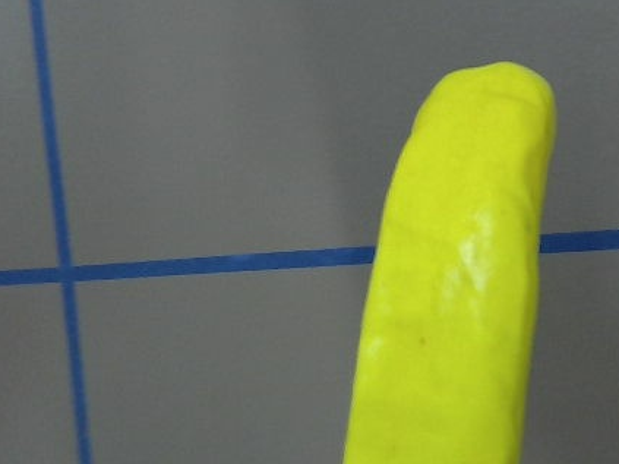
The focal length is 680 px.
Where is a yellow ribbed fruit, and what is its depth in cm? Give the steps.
Pixel: (452, 297)
Edges: (364, 316), (531, 334)
Apparent span = sqrt((531 - 364)^2 + (334 - 316)^2) = 168 px
Physical span ≈ 3.4 cm
Distance from the camera = focal length * physical span / apparent span = 680 * 3.4 / 168 = 13.8 cm
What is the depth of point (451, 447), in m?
0.125
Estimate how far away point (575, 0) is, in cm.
34.1
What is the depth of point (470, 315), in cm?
13.0
